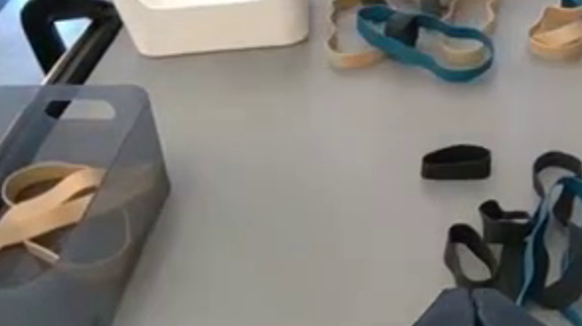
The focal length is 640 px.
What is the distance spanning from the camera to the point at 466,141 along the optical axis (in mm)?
523

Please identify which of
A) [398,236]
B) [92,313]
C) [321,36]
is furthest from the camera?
[321,36]

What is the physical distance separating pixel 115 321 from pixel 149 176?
11.1 centimetres

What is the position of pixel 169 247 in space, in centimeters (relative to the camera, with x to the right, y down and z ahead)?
(-8.7, 6.3, 48.9)

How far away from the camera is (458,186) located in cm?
48.5

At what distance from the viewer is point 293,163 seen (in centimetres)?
53.9

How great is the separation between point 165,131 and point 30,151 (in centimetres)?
10.7

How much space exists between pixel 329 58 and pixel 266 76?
64 mm

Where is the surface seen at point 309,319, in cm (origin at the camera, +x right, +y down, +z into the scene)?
(1.3, 10.2, 41.7)

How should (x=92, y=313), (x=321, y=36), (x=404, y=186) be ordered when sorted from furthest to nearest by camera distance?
(x=321, y=36) > (x=404, y=186) > (x=92, y=313)

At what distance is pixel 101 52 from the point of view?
0.718 metres

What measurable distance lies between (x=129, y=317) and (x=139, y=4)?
0.335 metres

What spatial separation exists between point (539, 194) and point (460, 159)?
0.228ft

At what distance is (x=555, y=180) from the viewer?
0.469m

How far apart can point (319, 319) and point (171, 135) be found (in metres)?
0.249

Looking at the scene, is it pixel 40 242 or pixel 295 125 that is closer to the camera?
pixel 40 242

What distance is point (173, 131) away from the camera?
59.8cm

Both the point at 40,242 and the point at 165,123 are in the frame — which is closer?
the point at 40,242

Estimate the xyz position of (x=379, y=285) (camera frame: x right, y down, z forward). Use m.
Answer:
(0.060, 0.083, 0.427)

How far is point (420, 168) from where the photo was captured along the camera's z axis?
50.7 cm

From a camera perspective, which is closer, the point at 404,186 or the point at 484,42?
the point at 404,186

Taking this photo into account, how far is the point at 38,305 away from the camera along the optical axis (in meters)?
0.394

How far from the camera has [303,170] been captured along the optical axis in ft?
1.739
